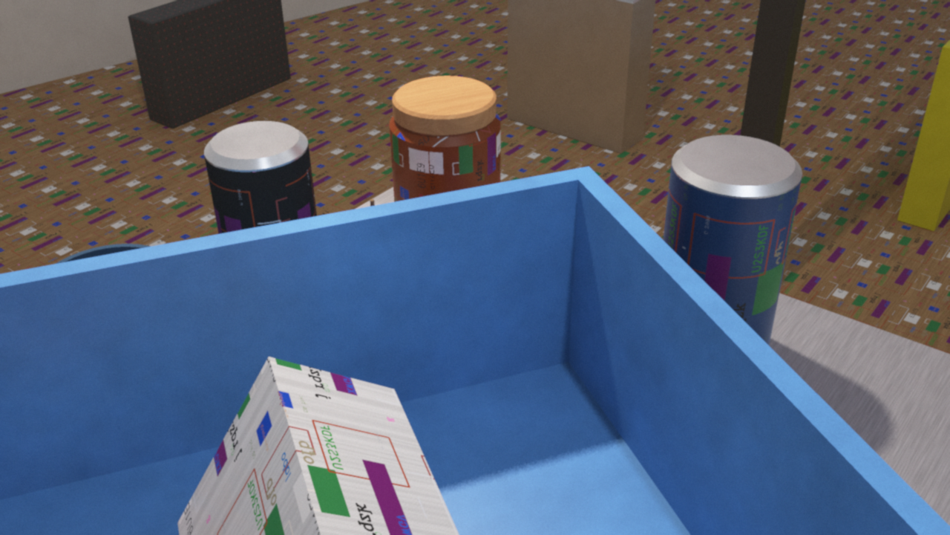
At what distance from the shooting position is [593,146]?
2.817 m

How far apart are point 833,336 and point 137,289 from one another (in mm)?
391

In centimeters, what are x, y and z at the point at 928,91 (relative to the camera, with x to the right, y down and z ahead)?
(146.1, -56.7, 312.5)

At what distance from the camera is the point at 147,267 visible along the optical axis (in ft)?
1.420

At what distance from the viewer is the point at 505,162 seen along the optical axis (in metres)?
2.741

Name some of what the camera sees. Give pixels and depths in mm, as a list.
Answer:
- jar [444, 137]: 627 mm

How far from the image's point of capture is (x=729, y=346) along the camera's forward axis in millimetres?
380

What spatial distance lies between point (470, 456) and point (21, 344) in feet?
0.712

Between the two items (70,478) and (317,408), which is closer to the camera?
(317,408)

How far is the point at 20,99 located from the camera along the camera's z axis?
315.3 centimetres

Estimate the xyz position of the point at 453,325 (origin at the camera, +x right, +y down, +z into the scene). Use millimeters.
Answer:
(-11, 31, 510)

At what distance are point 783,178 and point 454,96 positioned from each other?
0.790 feet

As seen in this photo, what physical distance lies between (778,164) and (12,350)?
14.87 inches

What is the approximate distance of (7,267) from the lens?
2316 mm

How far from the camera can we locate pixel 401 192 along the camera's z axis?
66.1 centimetres

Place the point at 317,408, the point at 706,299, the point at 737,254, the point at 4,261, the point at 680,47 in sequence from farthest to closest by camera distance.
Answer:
the point at 680,47 > the point at 4,261 > the point at 737,254 > the point at 706,299 > the point at 317,408

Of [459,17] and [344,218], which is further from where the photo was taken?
[459,17]

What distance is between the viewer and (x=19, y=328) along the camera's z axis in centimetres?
42.7
